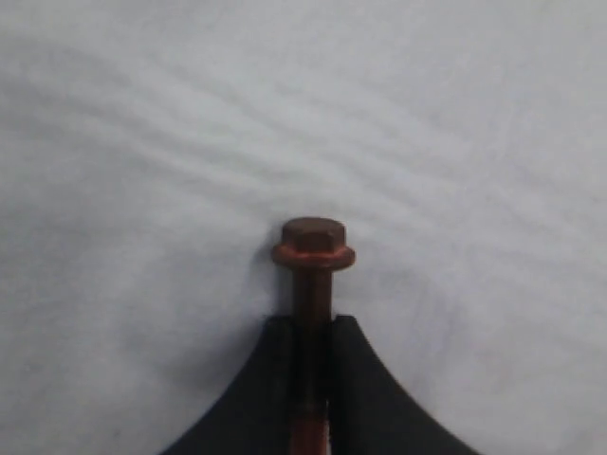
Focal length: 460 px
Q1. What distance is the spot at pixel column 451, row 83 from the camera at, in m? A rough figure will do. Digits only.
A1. 0.13

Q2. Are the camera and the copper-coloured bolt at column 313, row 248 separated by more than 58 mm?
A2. yes

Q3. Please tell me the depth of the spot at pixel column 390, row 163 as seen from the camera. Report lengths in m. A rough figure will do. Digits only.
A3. 0.13

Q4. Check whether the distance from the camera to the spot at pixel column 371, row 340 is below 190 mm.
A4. yes

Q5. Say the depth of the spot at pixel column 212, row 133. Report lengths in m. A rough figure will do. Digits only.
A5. 0.11

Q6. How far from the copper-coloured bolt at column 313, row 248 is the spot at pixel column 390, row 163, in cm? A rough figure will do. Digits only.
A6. 4

